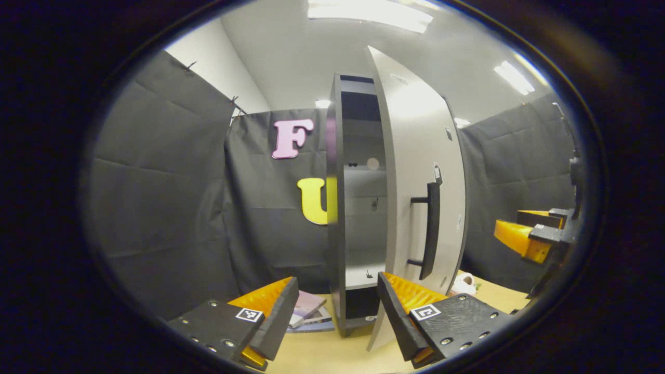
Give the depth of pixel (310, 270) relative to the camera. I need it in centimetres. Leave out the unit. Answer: 88.9
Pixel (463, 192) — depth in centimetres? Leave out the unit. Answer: 35.3
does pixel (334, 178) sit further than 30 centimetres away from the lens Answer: Yes.
